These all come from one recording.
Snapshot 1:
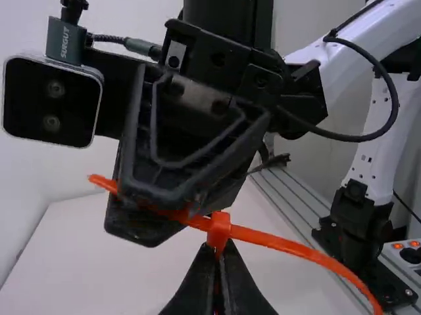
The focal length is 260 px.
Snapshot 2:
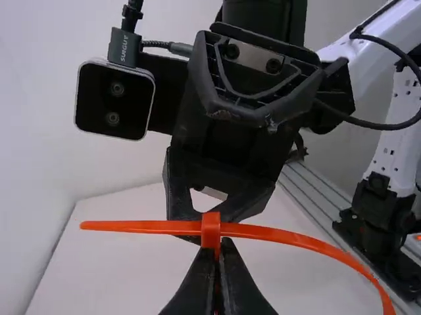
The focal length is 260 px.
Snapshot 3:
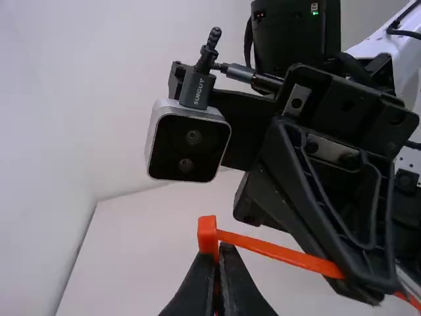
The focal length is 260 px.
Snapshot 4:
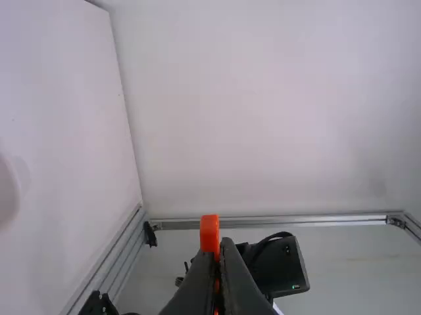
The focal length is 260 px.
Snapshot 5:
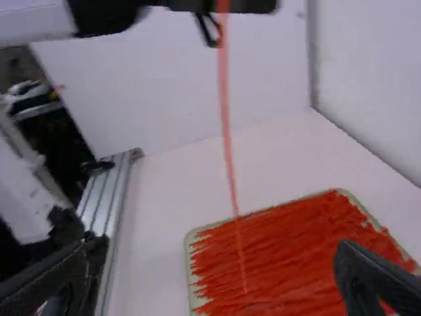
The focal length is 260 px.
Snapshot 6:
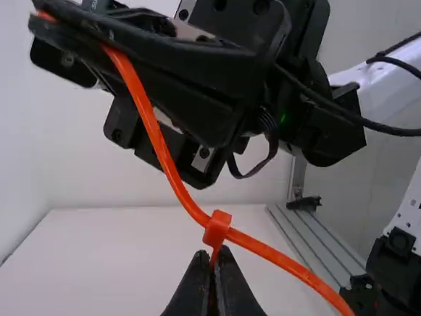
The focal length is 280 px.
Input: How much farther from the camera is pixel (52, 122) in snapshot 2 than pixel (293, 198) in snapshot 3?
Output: 68 cm
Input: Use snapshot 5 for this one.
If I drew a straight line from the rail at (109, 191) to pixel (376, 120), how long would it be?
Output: approx. 73 cm
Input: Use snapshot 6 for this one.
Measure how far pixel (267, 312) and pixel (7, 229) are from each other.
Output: approx. 62 cm
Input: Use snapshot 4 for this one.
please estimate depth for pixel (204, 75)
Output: approx. 87 cm
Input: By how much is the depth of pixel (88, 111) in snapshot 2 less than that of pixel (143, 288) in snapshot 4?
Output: 76 cm
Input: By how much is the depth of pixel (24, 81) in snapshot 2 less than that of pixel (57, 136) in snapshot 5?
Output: 100 cm
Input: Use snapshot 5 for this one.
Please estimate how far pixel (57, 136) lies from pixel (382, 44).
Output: approx. 184 cm
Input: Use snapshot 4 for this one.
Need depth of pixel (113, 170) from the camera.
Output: approx. 81 cm
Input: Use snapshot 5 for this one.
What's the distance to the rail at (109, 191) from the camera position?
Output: approx. 72 cm
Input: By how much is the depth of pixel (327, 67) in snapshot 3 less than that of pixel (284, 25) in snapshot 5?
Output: 55 cm
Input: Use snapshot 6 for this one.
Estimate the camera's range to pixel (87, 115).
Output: approx. 81 cm
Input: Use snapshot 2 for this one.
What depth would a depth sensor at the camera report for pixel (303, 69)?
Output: approx. 13 cm
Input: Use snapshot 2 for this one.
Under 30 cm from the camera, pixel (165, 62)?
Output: yes
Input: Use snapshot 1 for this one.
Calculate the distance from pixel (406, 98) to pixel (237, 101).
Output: approx. 35 cm
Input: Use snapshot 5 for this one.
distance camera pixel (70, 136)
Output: approx. 173 cm
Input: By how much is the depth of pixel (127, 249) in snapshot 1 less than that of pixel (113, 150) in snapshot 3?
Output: 25 cm
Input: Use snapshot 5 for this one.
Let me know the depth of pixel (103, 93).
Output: approx. 78 cm
